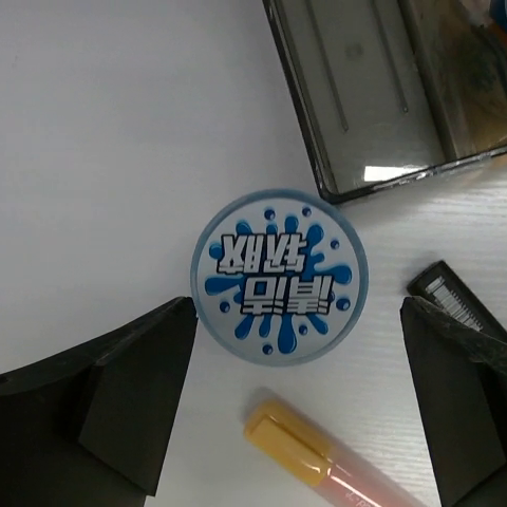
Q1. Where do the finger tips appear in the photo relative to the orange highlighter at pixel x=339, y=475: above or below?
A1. above

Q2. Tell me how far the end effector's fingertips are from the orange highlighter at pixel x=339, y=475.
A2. 0.111 m

